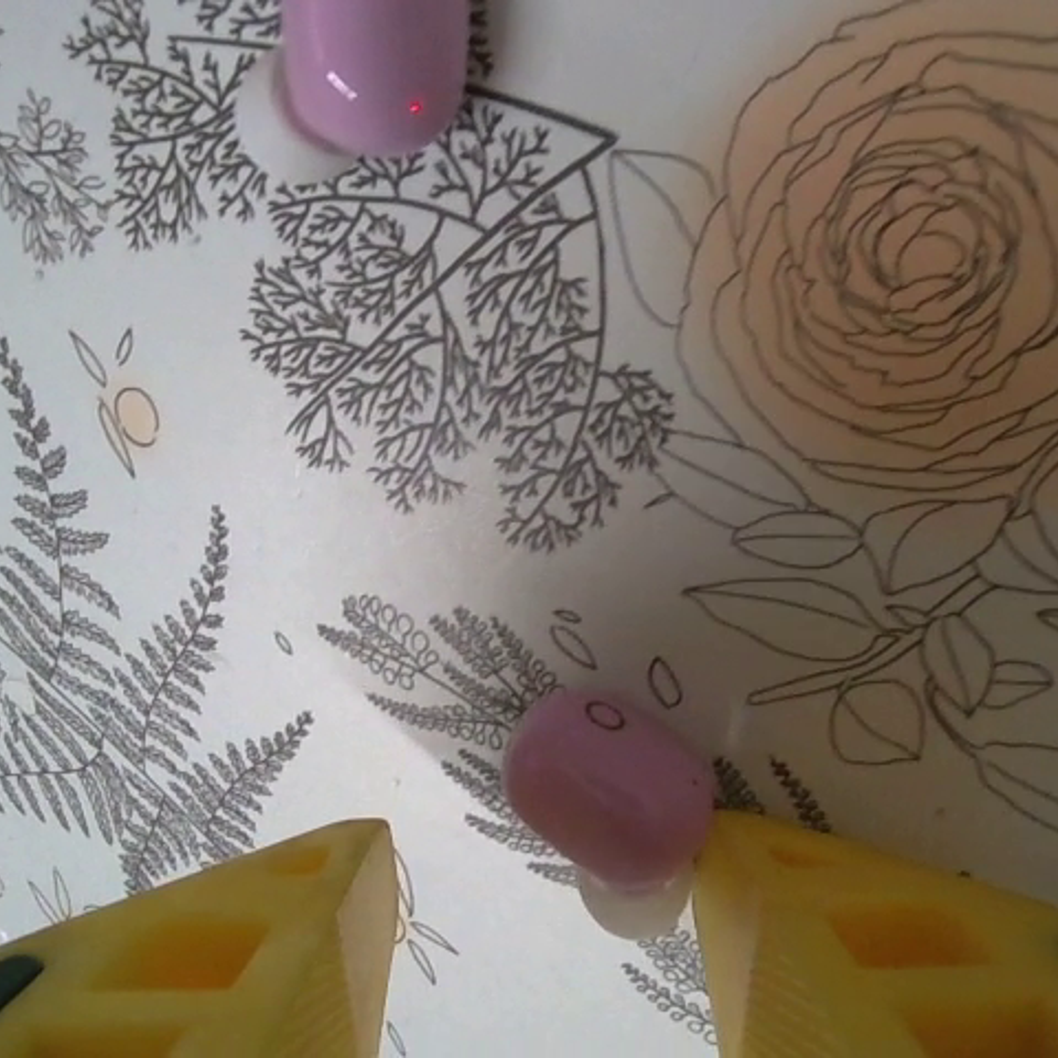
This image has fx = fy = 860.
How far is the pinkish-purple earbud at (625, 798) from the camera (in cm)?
8.7
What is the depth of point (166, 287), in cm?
9.9
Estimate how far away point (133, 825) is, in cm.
13.3
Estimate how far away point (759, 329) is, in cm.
7.5
